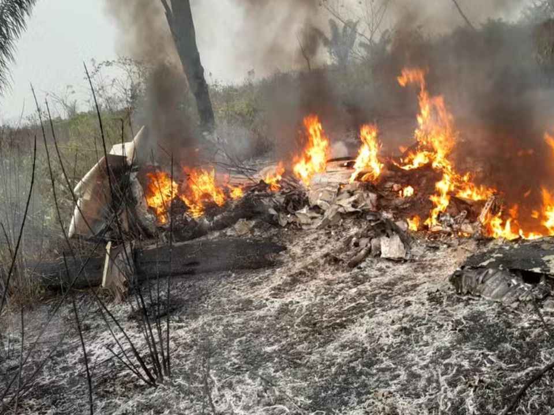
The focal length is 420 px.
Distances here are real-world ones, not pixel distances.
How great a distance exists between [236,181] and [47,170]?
409 cm

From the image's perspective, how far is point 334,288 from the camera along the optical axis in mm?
5121

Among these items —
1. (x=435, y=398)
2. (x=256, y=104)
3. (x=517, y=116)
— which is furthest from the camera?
(x=256, y=104)

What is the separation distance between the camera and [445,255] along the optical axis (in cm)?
546

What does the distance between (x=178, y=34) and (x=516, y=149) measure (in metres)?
9.51

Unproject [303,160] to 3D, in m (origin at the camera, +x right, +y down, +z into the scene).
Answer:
(0.66, -1.18, 10.56)

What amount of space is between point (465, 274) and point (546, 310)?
2.80 feet

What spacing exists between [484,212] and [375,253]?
69.1 inches

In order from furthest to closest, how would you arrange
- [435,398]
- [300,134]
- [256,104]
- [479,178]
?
[256,104] > [300,134] > [479,178] > [435,398]

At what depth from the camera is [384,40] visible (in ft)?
48.6

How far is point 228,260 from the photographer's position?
662 cm

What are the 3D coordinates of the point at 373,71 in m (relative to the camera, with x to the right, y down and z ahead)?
(3.41, -4.79, 14.75)

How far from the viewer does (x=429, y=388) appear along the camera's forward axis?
3.09 m

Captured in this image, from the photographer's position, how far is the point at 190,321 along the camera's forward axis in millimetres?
4882

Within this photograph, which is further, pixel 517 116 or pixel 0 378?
pixel 517 116

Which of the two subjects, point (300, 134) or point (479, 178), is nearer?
point (479, 178)

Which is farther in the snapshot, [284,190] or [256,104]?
[256,104]

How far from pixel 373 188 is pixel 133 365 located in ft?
16.7

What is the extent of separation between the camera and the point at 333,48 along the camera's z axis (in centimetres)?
2154

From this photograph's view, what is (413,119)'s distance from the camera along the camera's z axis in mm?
12649

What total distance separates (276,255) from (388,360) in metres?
3.22

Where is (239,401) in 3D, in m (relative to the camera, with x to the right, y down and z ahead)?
(-0.29, 1.52, 3.34)

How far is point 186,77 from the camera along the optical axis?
1326 cm
